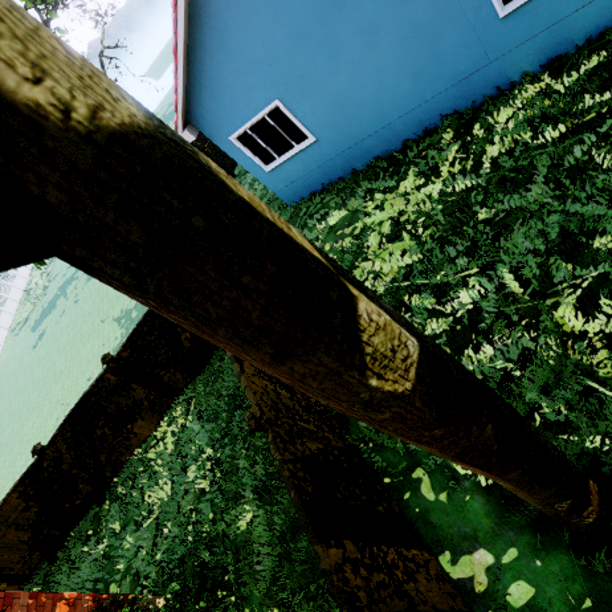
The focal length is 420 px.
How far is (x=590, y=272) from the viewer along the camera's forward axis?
20.0 ft

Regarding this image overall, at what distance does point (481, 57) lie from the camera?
864cm

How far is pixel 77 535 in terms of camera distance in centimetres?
1332

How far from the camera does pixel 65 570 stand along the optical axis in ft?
42.3

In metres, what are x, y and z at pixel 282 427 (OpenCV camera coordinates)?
(-0.30, 1.71, 6.04)

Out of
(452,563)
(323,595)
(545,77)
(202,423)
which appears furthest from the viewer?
(202,423)

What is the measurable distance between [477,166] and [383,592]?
8021 mm

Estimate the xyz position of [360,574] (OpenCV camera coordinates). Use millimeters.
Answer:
(582, 2760, 4295)

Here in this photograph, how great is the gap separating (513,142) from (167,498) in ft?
37.4

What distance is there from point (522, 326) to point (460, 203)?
10.9 ft

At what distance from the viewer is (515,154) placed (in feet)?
25.9

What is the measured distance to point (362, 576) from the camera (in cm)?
427

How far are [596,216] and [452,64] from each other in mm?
4969

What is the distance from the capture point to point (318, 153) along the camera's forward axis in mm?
11712

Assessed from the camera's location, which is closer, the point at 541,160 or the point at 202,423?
the point at 541,160

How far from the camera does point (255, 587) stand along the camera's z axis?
24.4 ft

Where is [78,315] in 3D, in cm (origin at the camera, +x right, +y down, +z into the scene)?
(-1348, 61, 2725)

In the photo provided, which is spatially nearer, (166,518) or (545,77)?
(545,77)

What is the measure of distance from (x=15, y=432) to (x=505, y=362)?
26.8m

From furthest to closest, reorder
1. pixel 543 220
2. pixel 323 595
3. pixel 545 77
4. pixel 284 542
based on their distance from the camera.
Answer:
pixel 545 77 > pixel 284 542 > pixel 543 220 > pixel 323 595

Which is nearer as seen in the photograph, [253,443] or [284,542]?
[284,542]

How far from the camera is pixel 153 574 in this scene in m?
9.83

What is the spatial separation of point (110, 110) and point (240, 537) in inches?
356
